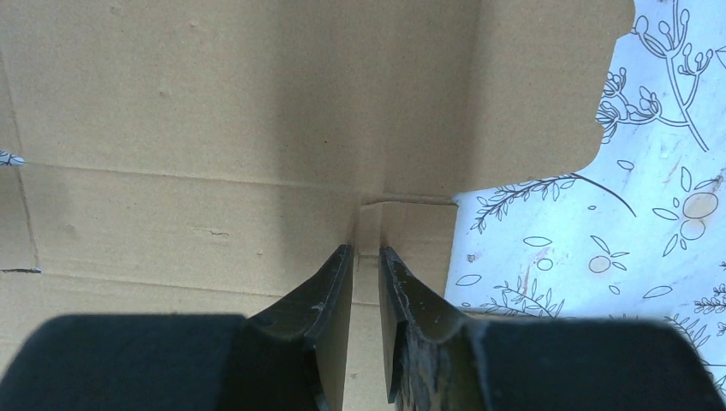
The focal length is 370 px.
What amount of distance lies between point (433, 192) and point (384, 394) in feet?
0.329

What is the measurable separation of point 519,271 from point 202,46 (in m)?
0.148

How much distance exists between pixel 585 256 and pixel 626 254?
0.017m

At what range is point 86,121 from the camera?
138mm

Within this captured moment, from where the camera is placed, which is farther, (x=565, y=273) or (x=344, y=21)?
(x=565, y=273)

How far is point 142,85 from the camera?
13.3cm

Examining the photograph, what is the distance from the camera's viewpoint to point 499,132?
5.27 inches

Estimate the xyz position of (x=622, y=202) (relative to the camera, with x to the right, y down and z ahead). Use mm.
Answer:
(99, -3, 142)

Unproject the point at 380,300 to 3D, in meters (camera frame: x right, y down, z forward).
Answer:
(0.006, 0.036, 0.147)

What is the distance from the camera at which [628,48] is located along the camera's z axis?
12.5 cm

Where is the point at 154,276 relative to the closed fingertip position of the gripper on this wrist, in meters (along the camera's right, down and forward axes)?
(-0.090, 0.010, 0.009)

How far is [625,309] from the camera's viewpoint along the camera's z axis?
15.7cm

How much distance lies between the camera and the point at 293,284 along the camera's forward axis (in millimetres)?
157

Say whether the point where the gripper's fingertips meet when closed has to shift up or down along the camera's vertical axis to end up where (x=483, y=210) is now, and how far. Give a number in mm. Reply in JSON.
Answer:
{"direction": "up", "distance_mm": 18}

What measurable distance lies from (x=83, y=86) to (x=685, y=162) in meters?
0.224

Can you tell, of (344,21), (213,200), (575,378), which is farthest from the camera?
(213,200)

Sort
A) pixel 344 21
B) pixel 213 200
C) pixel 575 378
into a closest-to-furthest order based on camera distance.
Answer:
1. pixel 575 378
2. pixel 344 21
3. pixel 213 200

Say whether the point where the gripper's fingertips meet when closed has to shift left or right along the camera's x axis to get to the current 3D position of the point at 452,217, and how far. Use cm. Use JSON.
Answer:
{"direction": "right", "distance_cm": 3.4}

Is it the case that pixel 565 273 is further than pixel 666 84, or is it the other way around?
pixel 565 273

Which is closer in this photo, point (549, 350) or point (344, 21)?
point (549, 350)

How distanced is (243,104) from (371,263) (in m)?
0.079

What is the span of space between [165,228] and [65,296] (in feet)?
0.203

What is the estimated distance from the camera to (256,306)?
0.529ft

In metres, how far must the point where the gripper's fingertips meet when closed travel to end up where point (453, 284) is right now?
0.040

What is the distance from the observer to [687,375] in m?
0.031

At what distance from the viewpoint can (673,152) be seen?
13.6 cm

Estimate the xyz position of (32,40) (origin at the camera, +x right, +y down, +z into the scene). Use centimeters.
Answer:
(-11.9, -6.0, 13.0)
